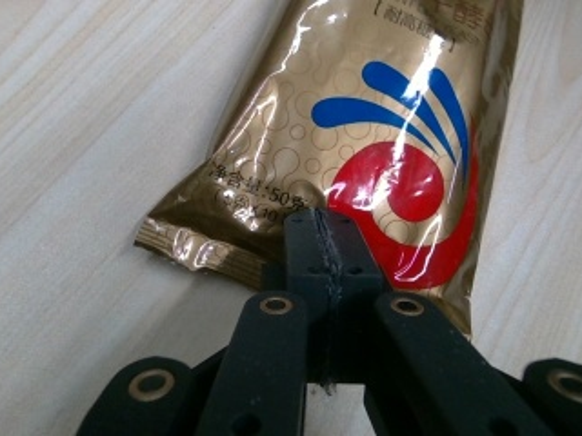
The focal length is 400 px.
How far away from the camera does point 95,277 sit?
0.107 m

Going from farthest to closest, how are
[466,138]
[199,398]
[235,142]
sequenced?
1. [466,138]
2. [235,142]
3. [199,398]

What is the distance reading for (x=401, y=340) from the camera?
63 mm

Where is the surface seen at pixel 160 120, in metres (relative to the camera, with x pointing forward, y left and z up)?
(0.123, 0.041, 0.031)

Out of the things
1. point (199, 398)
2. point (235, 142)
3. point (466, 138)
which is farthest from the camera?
point (466, 138)

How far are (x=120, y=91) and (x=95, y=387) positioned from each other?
0.087m

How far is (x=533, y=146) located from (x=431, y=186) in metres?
0.075

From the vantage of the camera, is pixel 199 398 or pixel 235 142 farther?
pixel 235 142

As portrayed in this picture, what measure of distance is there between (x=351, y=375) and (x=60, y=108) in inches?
4.40

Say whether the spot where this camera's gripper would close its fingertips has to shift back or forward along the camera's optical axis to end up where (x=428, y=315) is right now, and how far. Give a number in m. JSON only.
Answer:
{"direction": "back", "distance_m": 0.045}

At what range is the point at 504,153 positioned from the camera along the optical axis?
0.145 m

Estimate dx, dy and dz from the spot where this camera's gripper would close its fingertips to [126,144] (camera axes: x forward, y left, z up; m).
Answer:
(0.005, 0.057, 0.030)

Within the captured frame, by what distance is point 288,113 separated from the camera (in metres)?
0.097

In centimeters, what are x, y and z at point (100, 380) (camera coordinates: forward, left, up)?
(10.1, 4.9, -4.2)

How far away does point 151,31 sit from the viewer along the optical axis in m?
0.131

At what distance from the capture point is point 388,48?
0.099 meters

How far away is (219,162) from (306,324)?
48 millimetres

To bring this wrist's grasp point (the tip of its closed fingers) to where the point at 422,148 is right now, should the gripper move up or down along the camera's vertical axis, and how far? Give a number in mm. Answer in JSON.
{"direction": "up", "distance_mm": 26}

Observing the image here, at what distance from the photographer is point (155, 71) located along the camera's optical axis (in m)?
0.127

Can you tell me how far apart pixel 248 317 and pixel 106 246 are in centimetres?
6.2

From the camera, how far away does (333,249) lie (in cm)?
8.4

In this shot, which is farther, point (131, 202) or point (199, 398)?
point (131, 202)

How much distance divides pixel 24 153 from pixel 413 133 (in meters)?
0.109

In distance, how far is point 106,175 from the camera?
115mm

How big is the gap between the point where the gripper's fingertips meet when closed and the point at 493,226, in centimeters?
6.6

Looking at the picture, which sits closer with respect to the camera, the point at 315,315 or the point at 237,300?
the point at 315,315

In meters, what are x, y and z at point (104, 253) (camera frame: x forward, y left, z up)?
(0.109, 0.052, -0.010)
